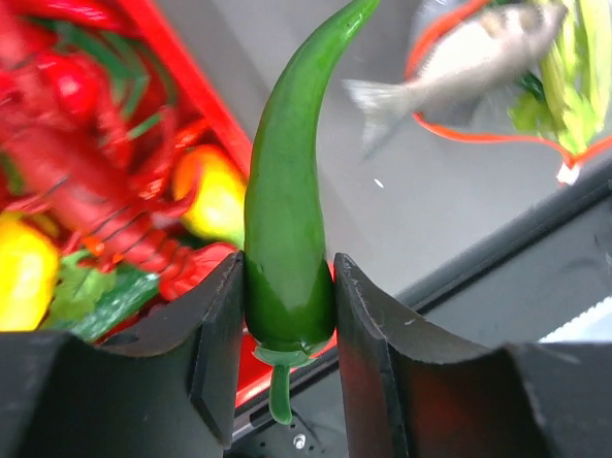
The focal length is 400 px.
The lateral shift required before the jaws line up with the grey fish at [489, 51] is 13.9 cm to the right.
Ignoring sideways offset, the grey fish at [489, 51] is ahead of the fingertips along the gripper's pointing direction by 18.5 cm.
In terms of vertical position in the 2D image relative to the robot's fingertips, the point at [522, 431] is further down.
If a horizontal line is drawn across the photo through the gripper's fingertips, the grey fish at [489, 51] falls above it.
